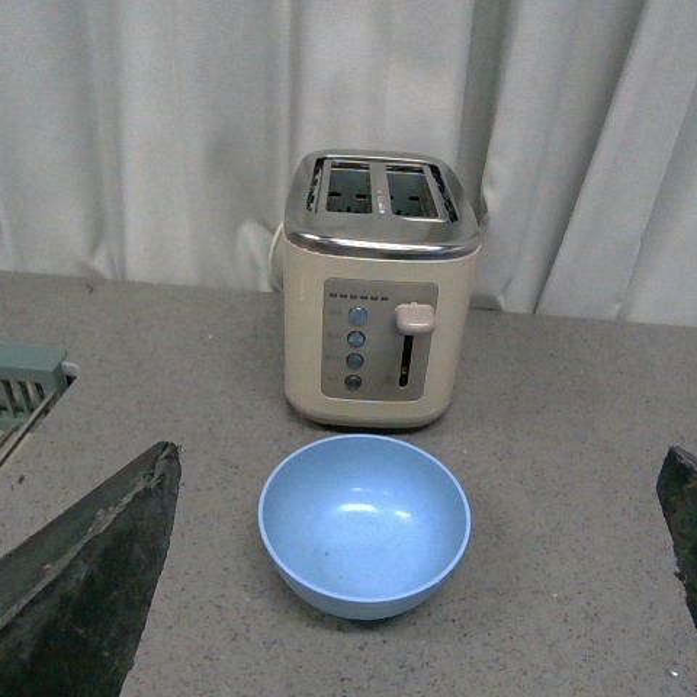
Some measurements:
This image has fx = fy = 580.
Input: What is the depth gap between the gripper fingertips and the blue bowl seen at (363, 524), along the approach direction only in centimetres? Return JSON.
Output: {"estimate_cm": 22.8}
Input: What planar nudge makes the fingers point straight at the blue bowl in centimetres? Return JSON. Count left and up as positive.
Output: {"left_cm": 0.7, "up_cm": -25.3}
